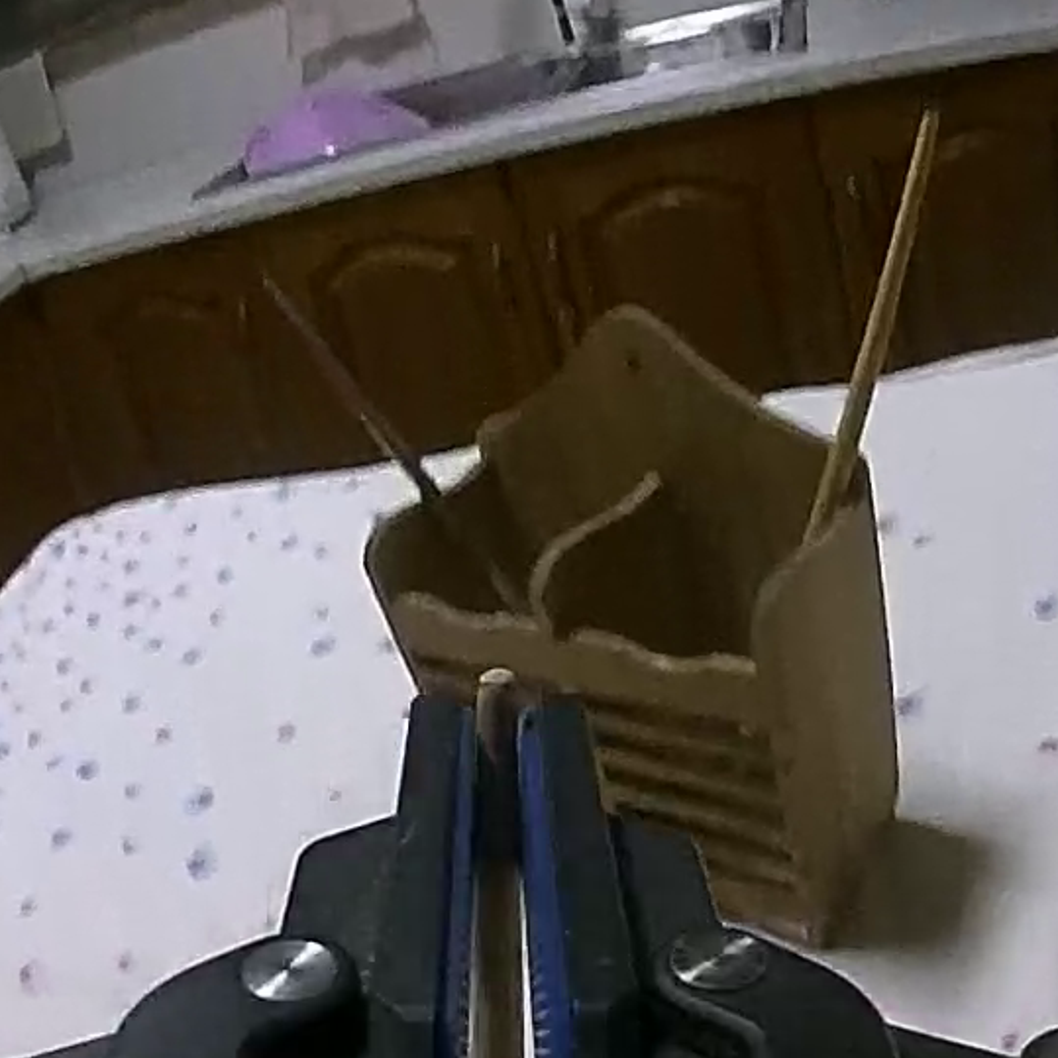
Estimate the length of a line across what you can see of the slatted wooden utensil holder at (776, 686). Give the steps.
True size ≈ 17.4 cm
Edges: (481, 454), (895, 763)
Apparent size = √((895 - 481)² + (763 - 454)²) = 517 px
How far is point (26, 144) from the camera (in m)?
2.104
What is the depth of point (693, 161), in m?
1.321
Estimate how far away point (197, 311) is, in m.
1.567
